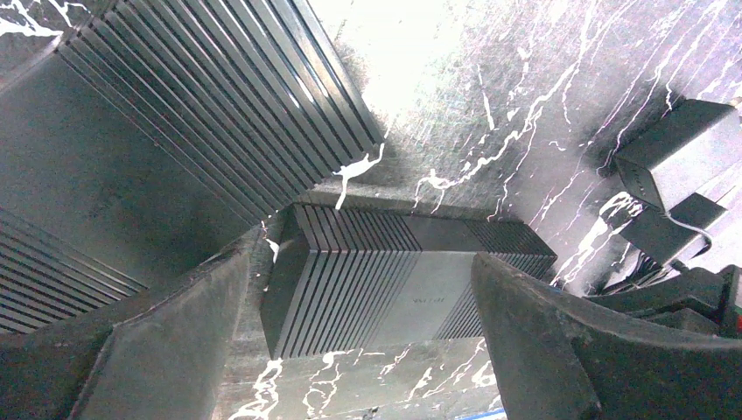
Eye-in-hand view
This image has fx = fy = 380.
Is the switch at [411, 280] less than 70 mm from the gripper's fingertips? Yes.
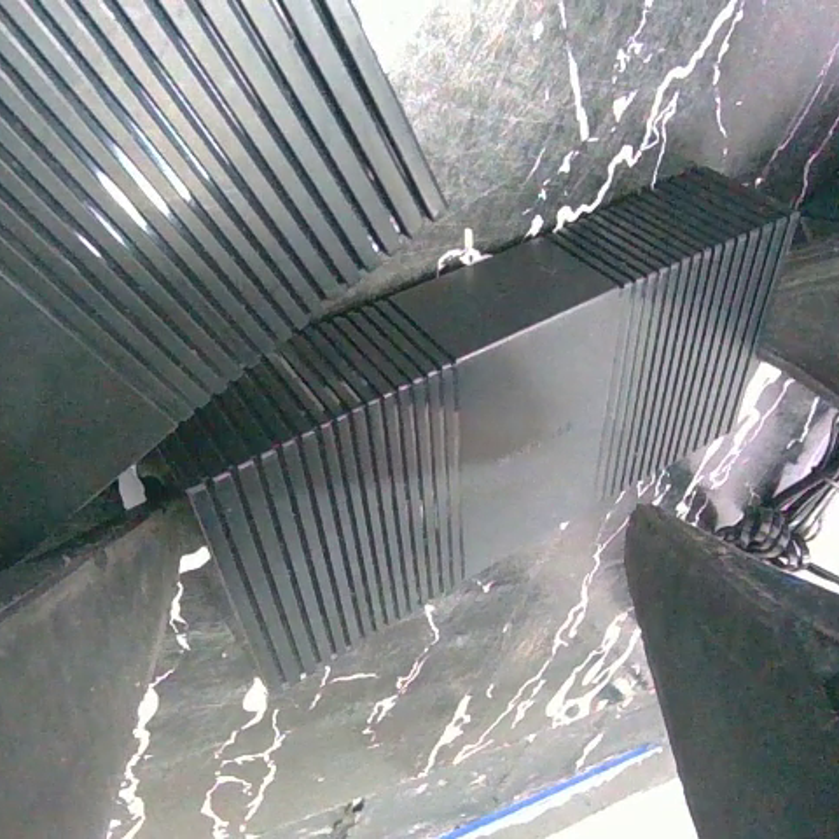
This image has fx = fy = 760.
Is the black ribbed switch at [506, 411] less than 50 mm from the gripper's fingertips? Yes.
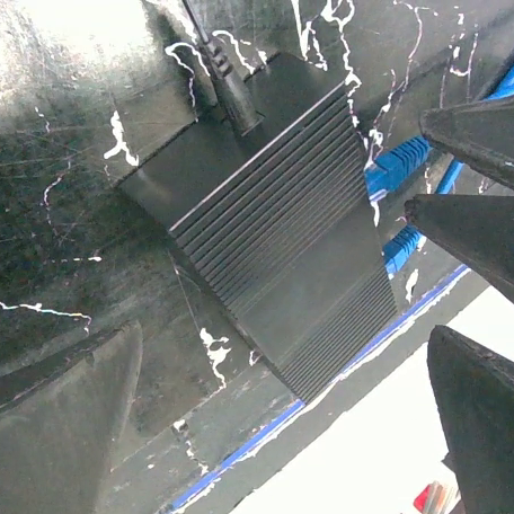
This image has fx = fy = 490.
Is the switch at [294, 249] less than 20 mm from the gripper's fingertips? No.
